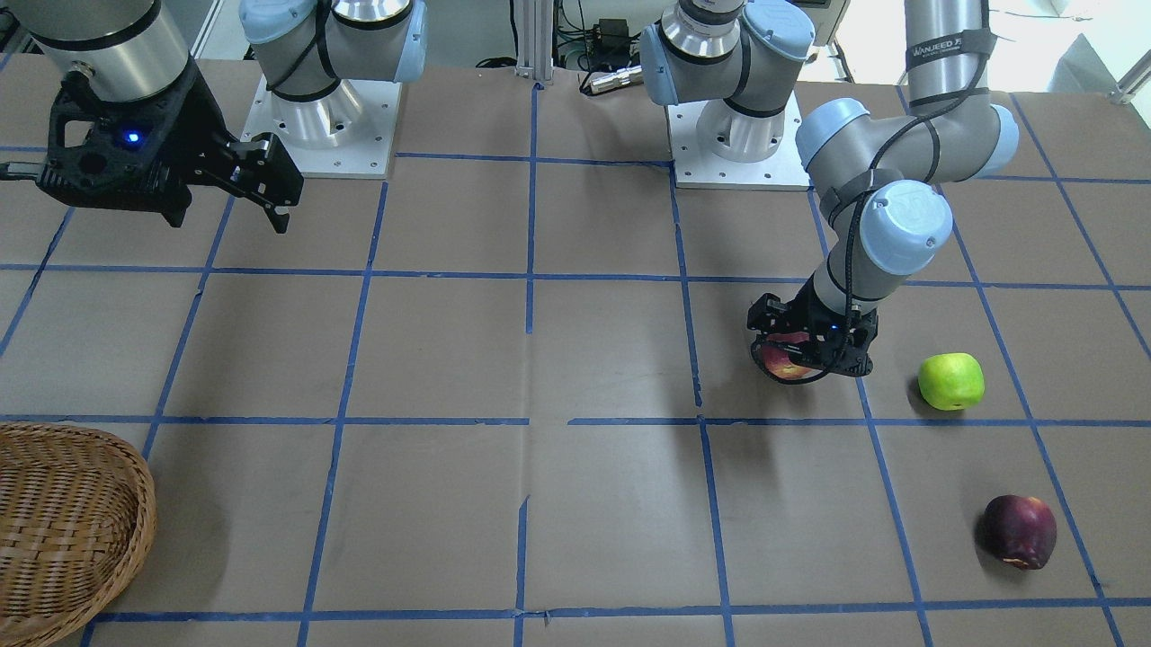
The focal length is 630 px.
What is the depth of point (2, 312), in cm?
90.0
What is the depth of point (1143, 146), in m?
1.171
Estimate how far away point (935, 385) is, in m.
0.851
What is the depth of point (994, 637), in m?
0.745
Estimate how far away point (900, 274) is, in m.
0.590
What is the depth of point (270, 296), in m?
0.934
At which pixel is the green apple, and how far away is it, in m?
(946, 381), 0.841 m
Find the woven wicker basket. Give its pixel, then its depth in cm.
(78, 506), 75.3 cm
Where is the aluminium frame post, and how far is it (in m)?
(534, 17), 1.087 m
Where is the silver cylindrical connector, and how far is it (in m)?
(628, 77), 1.178 m
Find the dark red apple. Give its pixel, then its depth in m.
(1020, 531), 0.747 m
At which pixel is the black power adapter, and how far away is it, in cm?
(611, 37), 222.9 cm
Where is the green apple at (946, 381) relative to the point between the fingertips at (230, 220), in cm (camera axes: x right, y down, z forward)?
80.9, 16.9, 27.5
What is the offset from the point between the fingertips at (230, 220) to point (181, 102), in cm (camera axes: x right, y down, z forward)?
4.7, -5.4, -14.5
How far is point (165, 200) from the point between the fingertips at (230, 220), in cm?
17.3
